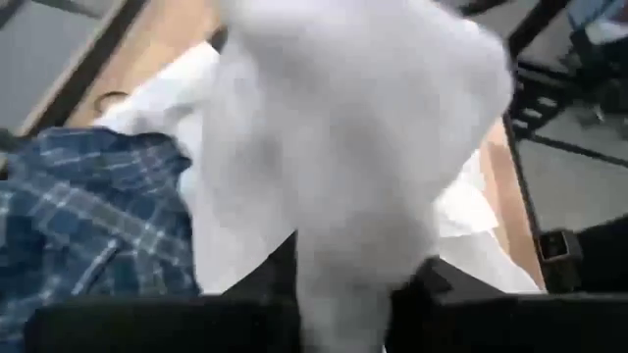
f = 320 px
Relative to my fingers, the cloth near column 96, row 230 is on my left.
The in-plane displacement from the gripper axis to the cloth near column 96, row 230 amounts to 23 cm to the left and 10 cm down.
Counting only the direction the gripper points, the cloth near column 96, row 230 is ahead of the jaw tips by 18 cm.
